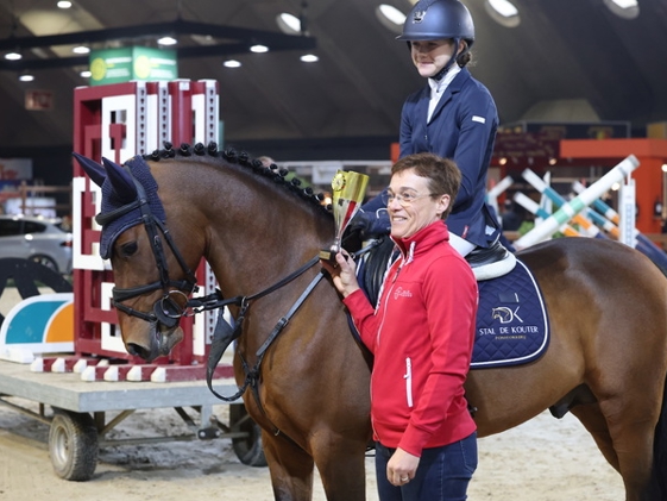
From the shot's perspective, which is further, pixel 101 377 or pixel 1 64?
pixel 1 64

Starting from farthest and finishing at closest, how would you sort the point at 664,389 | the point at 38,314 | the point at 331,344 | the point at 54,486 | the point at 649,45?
1. the point at 649,45
2. the point at 38,314
3. the point at 54,486
4. the point at 664,389
5. the point at 331,344

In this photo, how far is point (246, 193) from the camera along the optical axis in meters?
3.42

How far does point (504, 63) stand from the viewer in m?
25.1

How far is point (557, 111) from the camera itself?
25.7 metres

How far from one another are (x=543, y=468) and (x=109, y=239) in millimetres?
3586

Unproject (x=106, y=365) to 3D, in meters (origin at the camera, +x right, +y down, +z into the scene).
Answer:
(-1.22, 0.62, 5.74)

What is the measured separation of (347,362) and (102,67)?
1764 cm

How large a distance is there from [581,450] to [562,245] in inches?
114

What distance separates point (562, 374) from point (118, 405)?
2527 mm

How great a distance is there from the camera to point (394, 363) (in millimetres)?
2504

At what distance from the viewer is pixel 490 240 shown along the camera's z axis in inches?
139

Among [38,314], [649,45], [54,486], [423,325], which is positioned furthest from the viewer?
[649,45]

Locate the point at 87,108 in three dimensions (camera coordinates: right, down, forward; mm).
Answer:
(-1455, -837, 6348)

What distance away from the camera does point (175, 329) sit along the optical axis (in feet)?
10.7

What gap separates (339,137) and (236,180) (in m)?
25.8

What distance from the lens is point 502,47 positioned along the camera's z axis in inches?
958

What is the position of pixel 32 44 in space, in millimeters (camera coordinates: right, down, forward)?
(-6649, -4548, 23751)

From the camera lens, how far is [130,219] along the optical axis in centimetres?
319

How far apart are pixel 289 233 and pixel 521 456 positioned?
3.40 metres

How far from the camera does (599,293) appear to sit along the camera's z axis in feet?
12.3

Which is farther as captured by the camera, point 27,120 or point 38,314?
point 27,120
